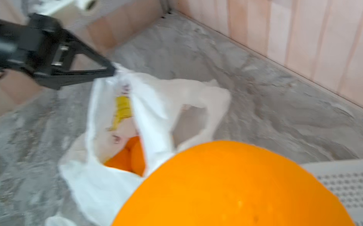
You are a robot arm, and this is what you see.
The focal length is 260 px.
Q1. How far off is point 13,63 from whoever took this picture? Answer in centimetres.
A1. Roughly 33.8 cm.

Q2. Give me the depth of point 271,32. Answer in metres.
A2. Approximately 0.606 m.

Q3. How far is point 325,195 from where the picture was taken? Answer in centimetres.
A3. Depth: 6.6 cm.

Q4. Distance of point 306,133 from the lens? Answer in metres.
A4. The depth is 0.497 m.

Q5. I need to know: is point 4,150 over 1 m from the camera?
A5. no

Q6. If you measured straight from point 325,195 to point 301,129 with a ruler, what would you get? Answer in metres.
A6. My estimate is 0.488 m.

